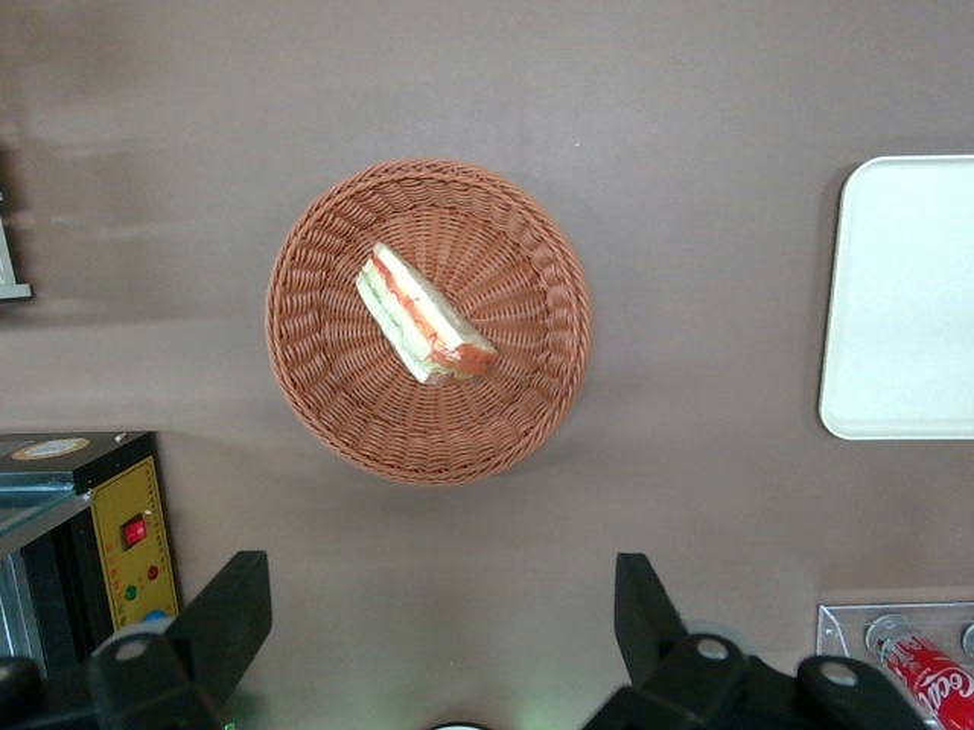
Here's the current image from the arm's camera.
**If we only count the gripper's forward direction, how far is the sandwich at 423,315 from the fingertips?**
about 12.8 inches

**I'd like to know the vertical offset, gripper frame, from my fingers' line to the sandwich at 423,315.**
1.8 inches up

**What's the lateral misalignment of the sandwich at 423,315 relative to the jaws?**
1.6 inches left

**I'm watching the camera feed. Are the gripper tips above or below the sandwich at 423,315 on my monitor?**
below

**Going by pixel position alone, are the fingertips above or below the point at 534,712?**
above

